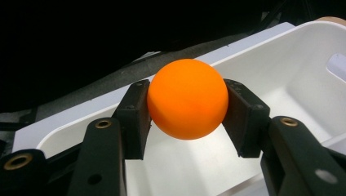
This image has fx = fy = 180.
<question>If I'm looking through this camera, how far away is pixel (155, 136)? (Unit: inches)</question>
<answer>8.3 inches</answer>
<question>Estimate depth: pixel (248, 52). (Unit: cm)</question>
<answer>16.4 centimetres</answer>
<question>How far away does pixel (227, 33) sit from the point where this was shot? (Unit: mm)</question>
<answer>1274 millimetres</answer>
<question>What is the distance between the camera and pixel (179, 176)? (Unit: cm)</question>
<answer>20.0 centimetres</answer>
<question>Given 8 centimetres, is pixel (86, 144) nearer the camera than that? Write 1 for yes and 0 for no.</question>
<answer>1</answer>
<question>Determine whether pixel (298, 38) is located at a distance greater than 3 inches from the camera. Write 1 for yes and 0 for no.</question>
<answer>1</answer>
